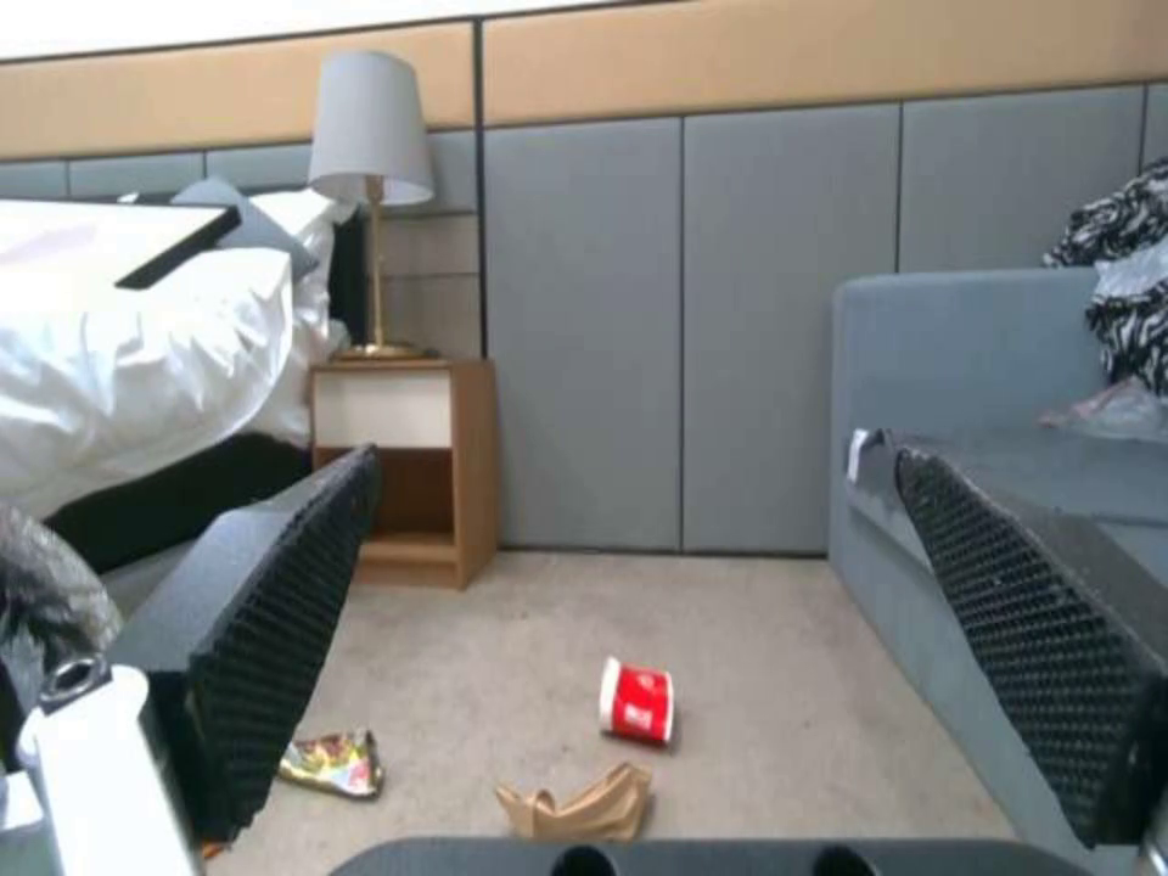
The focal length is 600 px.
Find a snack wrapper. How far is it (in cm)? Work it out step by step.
Position in the image: (331, 764)
Edges: (324, 736), (334, 793)
Size in pixels = √((334 − 324)² + (793 − 736)²) = 58 px
Physical size ≈ 8.0 cm
Distance from the camera = focal length × physical size / size in pixels = 600 × 8.0 / 58 = 82.8 cm
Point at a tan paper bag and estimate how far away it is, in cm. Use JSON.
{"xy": [578, 806], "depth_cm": 64.7}
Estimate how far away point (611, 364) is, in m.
1.658
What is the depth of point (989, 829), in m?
0.706
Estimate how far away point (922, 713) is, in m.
0.927
